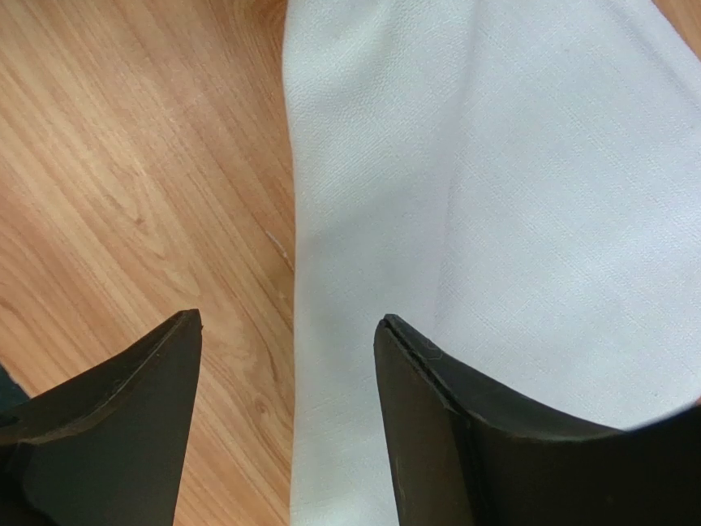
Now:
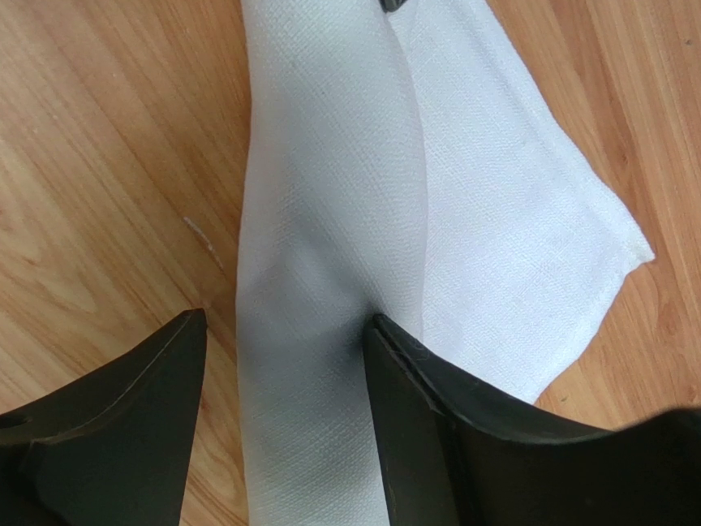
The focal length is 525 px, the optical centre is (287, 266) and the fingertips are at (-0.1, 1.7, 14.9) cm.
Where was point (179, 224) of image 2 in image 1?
[262, 235]
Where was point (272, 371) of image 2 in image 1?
[321, 368]
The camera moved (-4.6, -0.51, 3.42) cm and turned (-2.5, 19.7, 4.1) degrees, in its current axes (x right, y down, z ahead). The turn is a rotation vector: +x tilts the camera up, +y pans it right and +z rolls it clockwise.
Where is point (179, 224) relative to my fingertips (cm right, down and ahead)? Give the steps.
In image 1: (262, 235)
Lens distortion: small
Corrected for the turn = (262, 235) rotated by (2.5, -19.7, -4.1) degrees = (67, 217)
Shift in x = 67 − 179 = -112 px
Pixels from centre = 67 − 287 = -220 px
Depth = (focal length × move right − pixels from centre × move ahead) / shift = (525 × (-4.6) − (-220) × 3.42) / (-112) = (-2415 − (-752.4)) / (-112) = -1662.6 / (-112) = 14.8 cm
Right of the camera = (x − centre x) × depth / focal length = (179 − 287) × 14.8 / 525 = -3.0 cm
Down from the camera = (y − centre y) × depth / focal length = (224 − 266) × 14.8 / 525 = -1.2 cm
Offset = (right, down, depth) − fingertips = (-3.0, -1.2, 14.8) − (-0.1, 1.7, 14.9) = (-2.9, -2.9, -0.1) cm
Is that point where the fingertips would close? no
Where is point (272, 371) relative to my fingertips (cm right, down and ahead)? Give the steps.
In image 1: (321, 368)
Lens distortion: small
Corrected for the turn = (321, 368) rotated by (2.5, -19.7, -4.1) degrees = (144, 351)
Shift in x = 144 − 272 = -128 px
Pixels from centre = 144 − 287 = -143 px
Depth = (focal length × move right − pixels from centre × move ahead) / shift = (525 × (-4.6) − (-143) × 3.42) / (-128) = (-2415 − (-489.06)) / (-128) = -1925.94 / (-128) = 15.0 cm
Right of the camera = (x − centre x) × depth / focal length = (272 − 287) × 15.0 / 525 = -0.4 cm
Down from the camera = (y − centre y) × depth / focal length = (371 − 266) × 15.0 / 525 = 3.0 cm
Offset = (right, down, depth) − fingertips = (-0.4, 3.0, 15.0) − (-0.1, 1.7, 14.9) = (-0.3, 1.3, 0.1) cm
Is that point where the fingertips would close? yes
